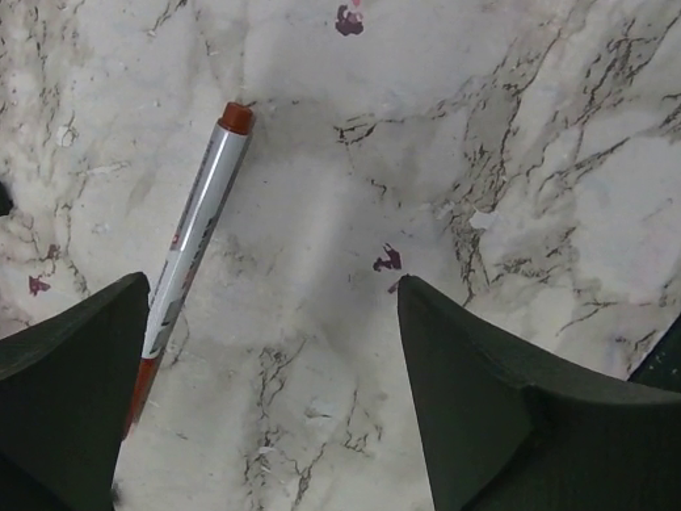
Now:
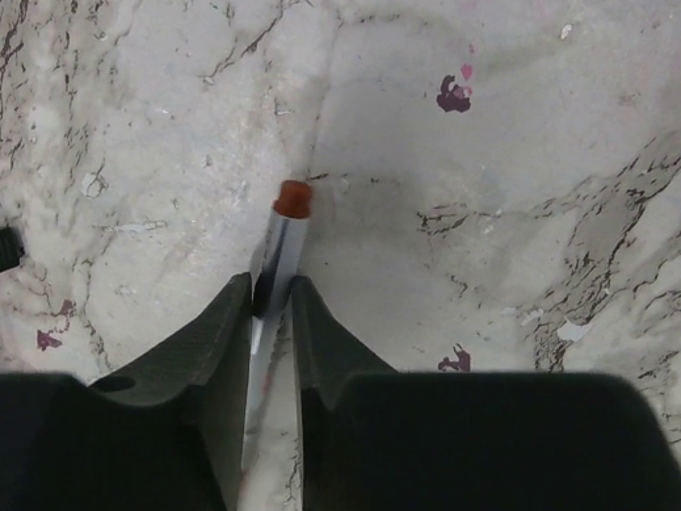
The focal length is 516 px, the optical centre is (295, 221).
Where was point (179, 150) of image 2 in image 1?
[133, 96]
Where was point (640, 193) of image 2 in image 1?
[515, 87]
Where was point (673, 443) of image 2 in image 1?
[588, 317]
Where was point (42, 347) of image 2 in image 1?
[34, 292]
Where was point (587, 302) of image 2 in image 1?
[489, 191]
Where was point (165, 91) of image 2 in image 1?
[118, 46]
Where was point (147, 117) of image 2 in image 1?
[105, 71]
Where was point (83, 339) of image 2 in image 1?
[68, 280]
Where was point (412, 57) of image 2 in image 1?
out of view
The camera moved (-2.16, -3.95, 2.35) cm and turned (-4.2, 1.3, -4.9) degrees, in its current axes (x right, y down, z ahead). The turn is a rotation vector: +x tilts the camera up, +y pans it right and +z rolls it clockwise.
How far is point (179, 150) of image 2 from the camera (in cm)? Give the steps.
In image 1: (133, 96)
Lens distortion: small
With the camera's turn undone = (133, 96) rotated by (4.2, -1.3, 4.9) degrees = (130, 40)
Shift in y = 40 − 150 = -110 px
Pixels from centre = 40 − 221 = -181 px
Depth = (focal length × move down − pixels from centre × move ahead) ÷ shift = (516 × (-3.95) − (-181) × 2.35) ÷ (-110) = (-2038.2 − (-425.35)) ÷ (-110) = -1612.85 ÷ (-110) = 14.7 cm
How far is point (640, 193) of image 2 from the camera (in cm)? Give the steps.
In image 1: (515, 87)
Lens distortion: small
With the camera's turn undone = (515, 87) rotated by (4.2, -1.3, 4.9) degrees = (518, 67)
Shift in y = 67 − 193 = -126 px
Pixels from centre = 67 − 221 = -154 px
Depth = (focal length × move down − pixels from centre × move ahead) ÷ shift = (516 × (-3.95) − (-154) × 2.35) ÷ (-126) = (-2038.2 − (-361.9)) ÷ (-126) = -1676.3 ÷ (-126) = 13.3 cm
